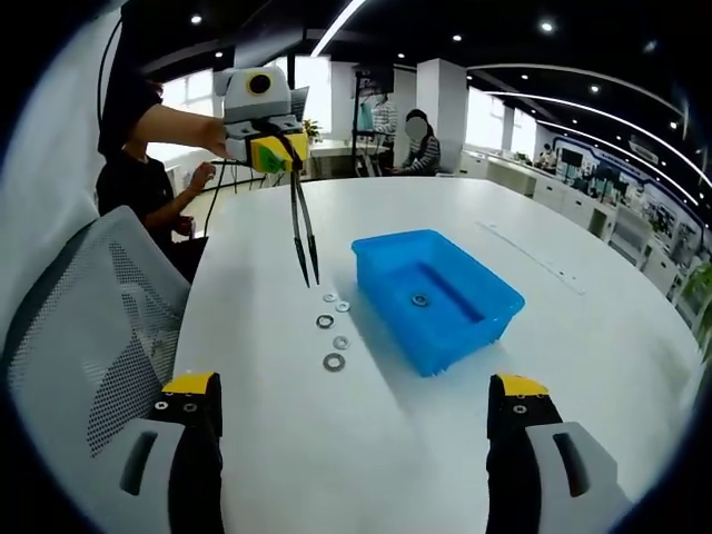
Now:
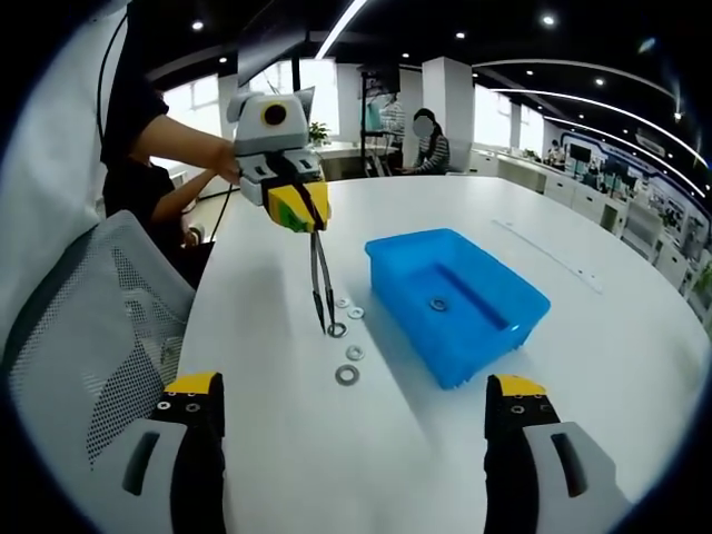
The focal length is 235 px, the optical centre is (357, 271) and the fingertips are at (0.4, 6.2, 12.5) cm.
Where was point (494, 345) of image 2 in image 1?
[471, 338]
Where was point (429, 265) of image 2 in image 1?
[412, 263]
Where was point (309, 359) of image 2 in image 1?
[299, 348]
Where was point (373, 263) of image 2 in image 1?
[359, 260]
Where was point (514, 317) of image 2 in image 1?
[490, 312]
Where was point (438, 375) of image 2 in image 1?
[418, 364]
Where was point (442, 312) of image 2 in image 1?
[423, 306]
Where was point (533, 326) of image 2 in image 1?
[508, 321]
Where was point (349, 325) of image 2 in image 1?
[337, 317]
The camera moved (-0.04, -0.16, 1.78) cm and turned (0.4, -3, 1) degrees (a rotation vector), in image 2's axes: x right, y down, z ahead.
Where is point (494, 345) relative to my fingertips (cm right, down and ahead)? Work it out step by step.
Match in image 1: (471, 338)
Lens distortion: too large to triangulate
Depth by eye ≈ 13.3 cm
Right of the camera ≈ 9.2 cm
Down from the camera ≈ 4.9 cm
From the fingertips = (right, down, depth) − fingertips = (9.2, 4.9, 13.3) − (0.4, 6.2, 12.5) = (8.8, -1.3, 0.8) cm
If I closed now, would that point be between the fingertips? no
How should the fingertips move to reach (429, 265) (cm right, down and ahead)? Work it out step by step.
Match in image 1: (412, 263)
Lens distortion: small
Corrected for the turn = (412, 263) rotated by (-0.4, 3, -1) degrees = (425, 263)
Disparity in x = 425 − 429 = -4 px, too small to triangulate
Depth by eye ≈ 29.2 cm
Right of the camera ≈ 9.3 cm
Down from the camera ≈ -0.8 cm
From the fingertips = (right, down, depth) − fingertips = (9.3, -0.8, 29.2) − (0.4, 6.2, 12.5) = (8.9, -7.0, 16.7) cm
If I closed now, would that point be between the fingertips? no
